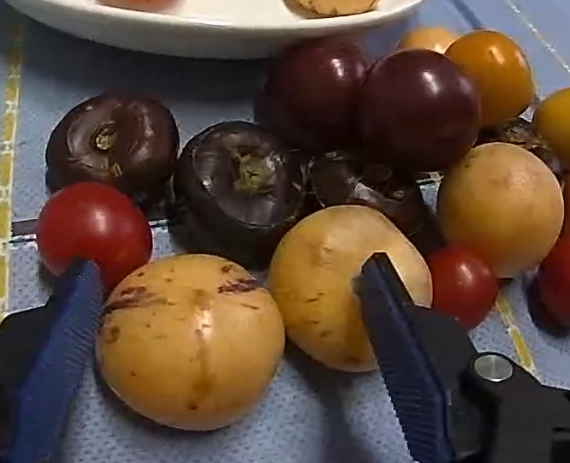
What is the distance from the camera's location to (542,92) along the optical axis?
259 millimetres

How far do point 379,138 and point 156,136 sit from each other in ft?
0.216

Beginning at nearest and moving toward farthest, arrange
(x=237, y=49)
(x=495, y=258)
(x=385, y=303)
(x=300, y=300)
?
(x=385, y=303) < (x=300, y=300) < (x=495, y=258) < (x=237, y=49)

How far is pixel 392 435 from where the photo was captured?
14.0 cm

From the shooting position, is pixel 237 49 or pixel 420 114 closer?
pixel 420 114

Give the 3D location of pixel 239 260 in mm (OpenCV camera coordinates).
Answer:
(-13, 8, 149)

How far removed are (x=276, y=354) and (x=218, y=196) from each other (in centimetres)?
4.7

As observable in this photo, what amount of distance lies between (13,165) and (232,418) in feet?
0.363

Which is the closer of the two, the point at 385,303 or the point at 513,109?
the point at 385,303

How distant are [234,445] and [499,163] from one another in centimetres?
11.1

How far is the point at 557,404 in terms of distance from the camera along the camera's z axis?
77 mm

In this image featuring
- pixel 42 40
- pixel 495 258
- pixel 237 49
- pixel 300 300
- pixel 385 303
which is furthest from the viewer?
pixel 42 40

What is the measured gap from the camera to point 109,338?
0.112m

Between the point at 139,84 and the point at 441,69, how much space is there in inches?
4.55

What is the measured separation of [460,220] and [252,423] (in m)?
0.085

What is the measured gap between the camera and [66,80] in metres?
0.187

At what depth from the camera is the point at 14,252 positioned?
143mm

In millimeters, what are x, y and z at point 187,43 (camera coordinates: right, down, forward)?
(-34, -65, 171)

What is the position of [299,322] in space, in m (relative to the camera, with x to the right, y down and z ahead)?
(0.004, 0.023, 0.133)

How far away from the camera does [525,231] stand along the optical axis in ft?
0.488

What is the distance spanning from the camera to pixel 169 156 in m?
0.151

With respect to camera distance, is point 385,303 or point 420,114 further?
point 420,114

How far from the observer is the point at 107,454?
12.0cm
